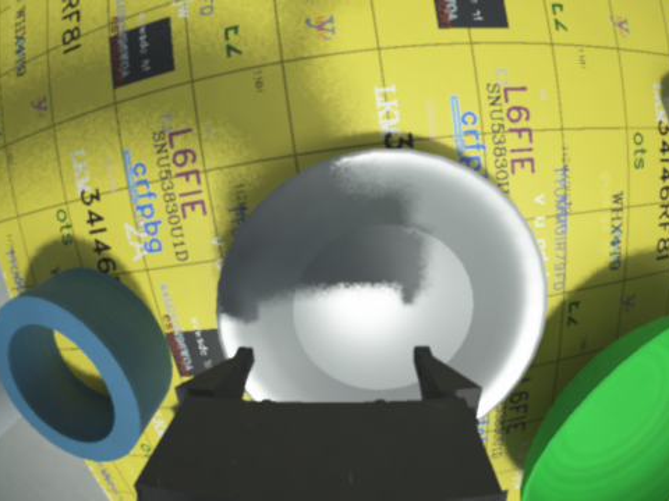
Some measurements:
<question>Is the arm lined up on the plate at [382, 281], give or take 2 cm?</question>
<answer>no</answer>
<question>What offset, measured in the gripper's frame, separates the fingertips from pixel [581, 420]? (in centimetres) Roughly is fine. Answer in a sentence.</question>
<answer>To touch pixel [581, 420], the robot must shift its gripper 17 cm to the right, 8 cm down and 4 cm forward.</answer>
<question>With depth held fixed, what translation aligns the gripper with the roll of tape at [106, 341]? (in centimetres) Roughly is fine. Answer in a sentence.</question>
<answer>Relative to where the gripper currently aims, the roll of tape lies 11 cm to the left and 1 cm up.</answer>
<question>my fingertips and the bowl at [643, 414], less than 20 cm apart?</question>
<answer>no</answer>
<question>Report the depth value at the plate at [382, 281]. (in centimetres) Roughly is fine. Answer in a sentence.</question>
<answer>The camera sees the plate at [382, 281] at a depth of 20 cm.</answer>
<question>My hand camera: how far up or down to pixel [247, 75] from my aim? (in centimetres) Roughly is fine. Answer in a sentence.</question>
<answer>The up/down move of the end effector in its own frame that lines it up with pixel [247, 75] is 12 cm up.</answer>
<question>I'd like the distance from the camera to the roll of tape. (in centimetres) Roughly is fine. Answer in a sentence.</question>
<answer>The image puts the roll of tape at a depth of 16 cm.</answer>
